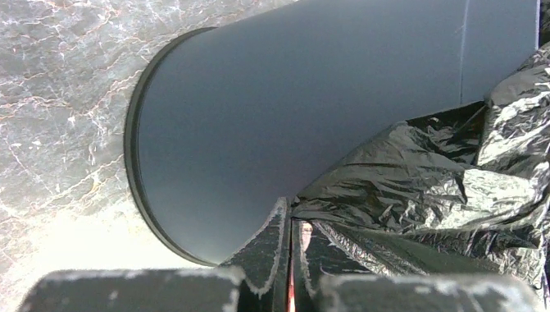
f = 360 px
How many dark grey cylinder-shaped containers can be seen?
Just one
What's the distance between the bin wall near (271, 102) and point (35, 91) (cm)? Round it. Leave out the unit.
16
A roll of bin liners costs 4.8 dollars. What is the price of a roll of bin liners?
4.8 dollars
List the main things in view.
Dark grey bin, black plastic bag, marbled grey surface, gripper fingers
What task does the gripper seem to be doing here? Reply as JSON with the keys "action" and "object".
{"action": "gripping and pulling", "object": "black plastic bag"}
